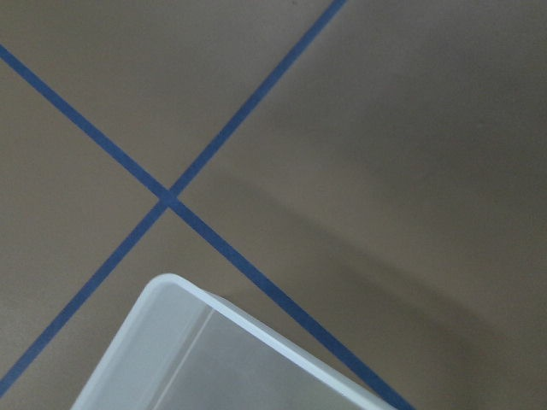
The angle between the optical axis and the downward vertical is 15 degrees.
